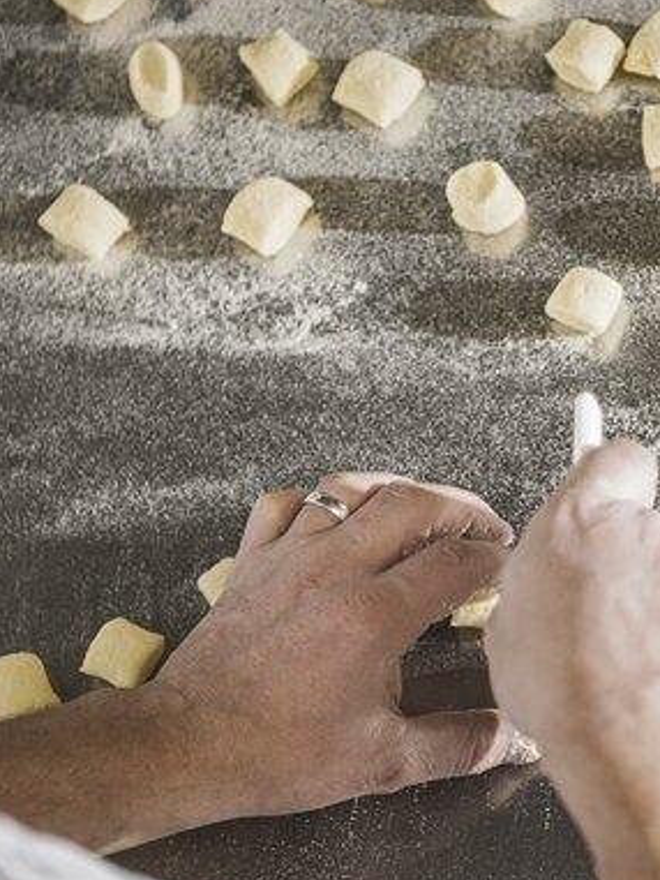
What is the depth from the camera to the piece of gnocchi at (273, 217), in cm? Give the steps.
Opposite edges: (287, 180), (243, 246)
Actual size across the line of sight ≈ 3.0 cm
Size in the image = √((287 - 243)² + (246 - 180)²) = 79 px
Focal length ≈ 3390 px
Distance = focal length · actual size / size in the image = 3390 · 3.0 / 79 = 128.7 cm
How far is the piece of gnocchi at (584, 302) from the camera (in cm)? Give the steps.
Opposite edges: (603, 273), (568, 331)
Actual size across the line of sight ≈ 2.5 cm
Size in the image = √((603 - 568)² + (331 - 273)²) = 68 px
Distance = focal length · actual size / size in the image = 3390 · 2.5 / 68 = 124.6 cm
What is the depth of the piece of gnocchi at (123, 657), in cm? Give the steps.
Opposite edges: (90, 641), (155, 669)
Actual size across the line of sight ≈ 2.5 cm
Size in the image = √((155 - 90)² + (669 - 641)²) = 71 px
Distance = focal length · actual size / size in the image = 3390 · 2.5 / 71 = 119.4 cm
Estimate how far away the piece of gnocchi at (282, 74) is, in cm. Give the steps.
Opposite edges: (255, 39), (288, 105)
Actual size across the line of sight ≈ 2.9 cm
Size in the image = √((288 - 255)² + (105 - 39)²) = 74 px
Distance = focal length · actual size / size in the image = 3390 · 2.9 / 74 = 132.9 cm
